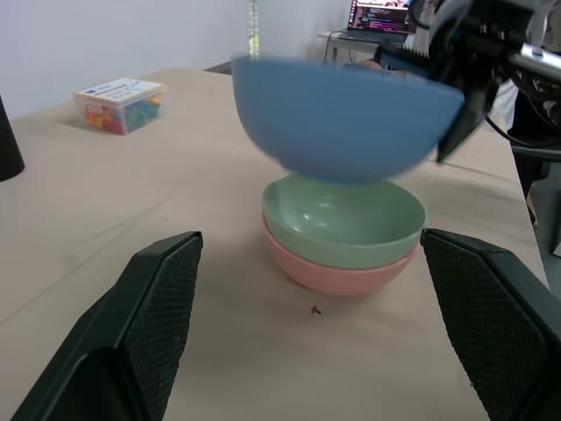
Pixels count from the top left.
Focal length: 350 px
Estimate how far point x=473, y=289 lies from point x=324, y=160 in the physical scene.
around 12.6 centimetres
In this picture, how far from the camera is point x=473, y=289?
around 7.6 centimetres
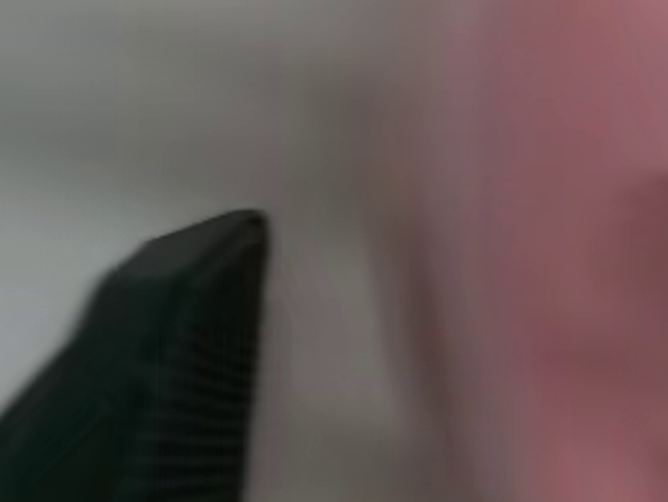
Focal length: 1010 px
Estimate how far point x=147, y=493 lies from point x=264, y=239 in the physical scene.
around 3.6 centimetres
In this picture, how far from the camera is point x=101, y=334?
around 7.7 centimetres
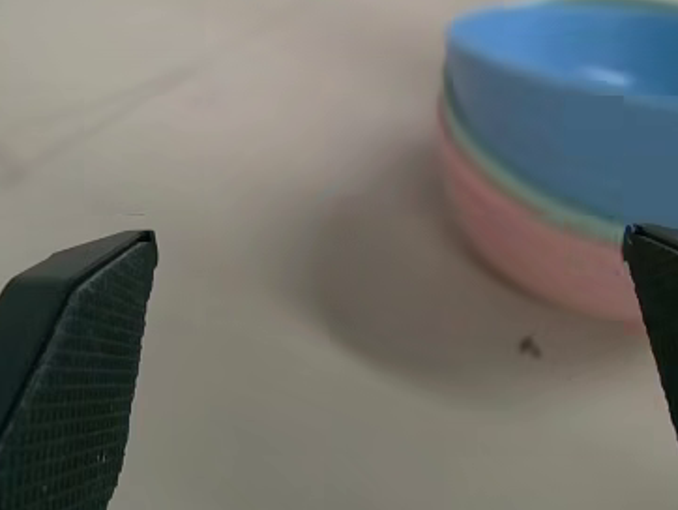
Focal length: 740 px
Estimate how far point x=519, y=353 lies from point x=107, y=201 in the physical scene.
around 16.8 centimetres
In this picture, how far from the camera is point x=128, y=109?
around 34.3 centimetres
